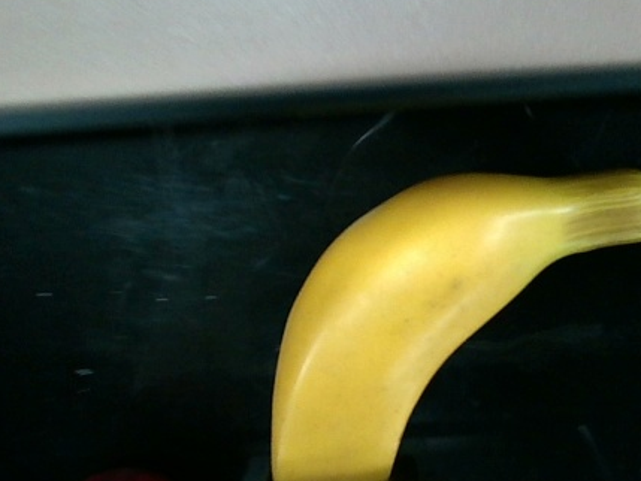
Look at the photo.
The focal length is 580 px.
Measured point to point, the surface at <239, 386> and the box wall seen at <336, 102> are 121 mm apart.
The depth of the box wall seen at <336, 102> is 195 mm.
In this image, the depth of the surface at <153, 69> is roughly 198 mm.
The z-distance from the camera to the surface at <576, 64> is 183 mm.
